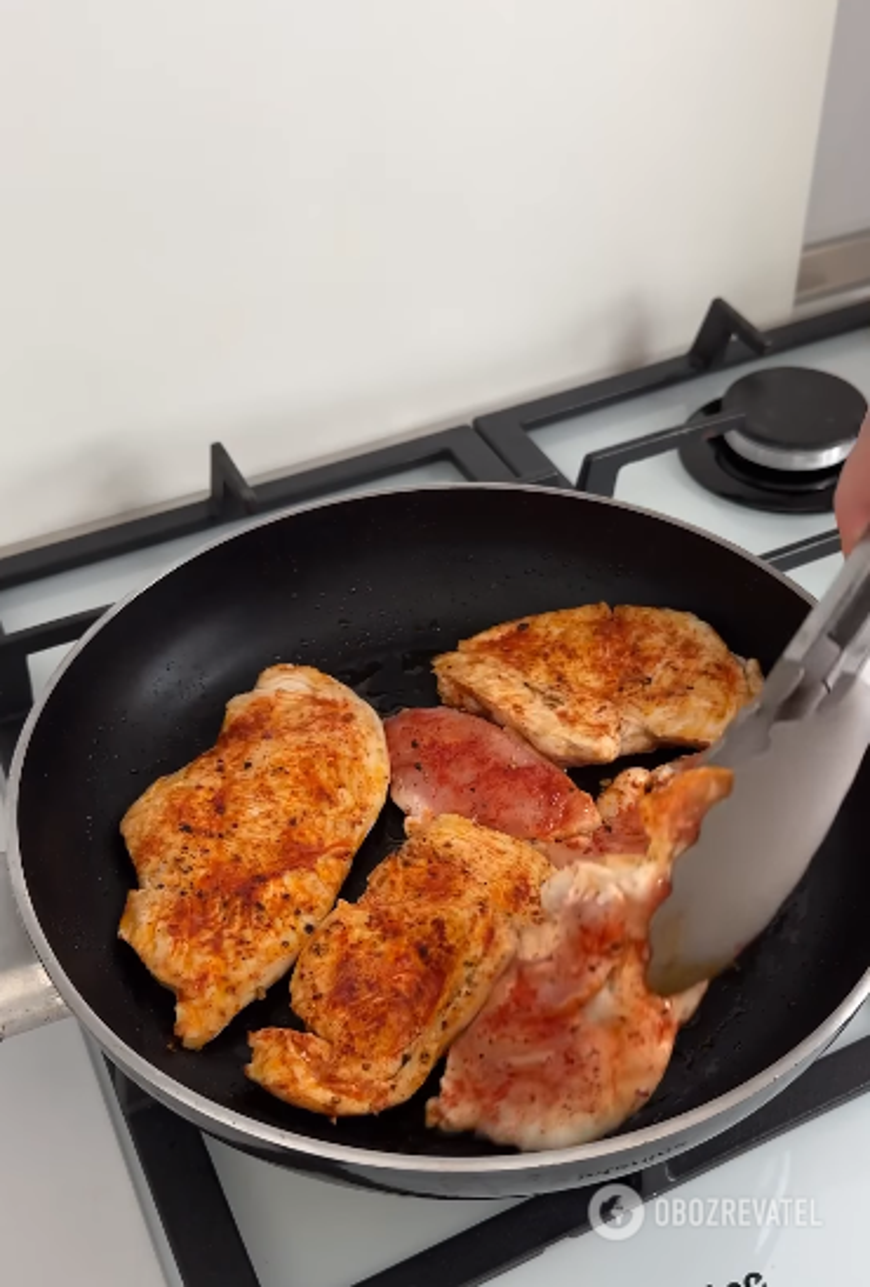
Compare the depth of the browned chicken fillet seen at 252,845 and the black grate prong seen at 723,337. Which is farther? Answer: black grate prong
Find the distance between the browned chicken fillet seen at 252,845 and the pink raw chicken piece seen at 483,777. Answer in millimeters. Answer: 85
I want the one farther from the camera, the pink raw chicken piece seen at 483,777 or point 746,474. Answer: point 746,474
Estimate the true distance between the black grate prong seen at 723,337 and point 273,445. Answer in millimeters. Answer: 192
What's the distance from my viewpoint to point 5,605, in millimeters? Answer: 739
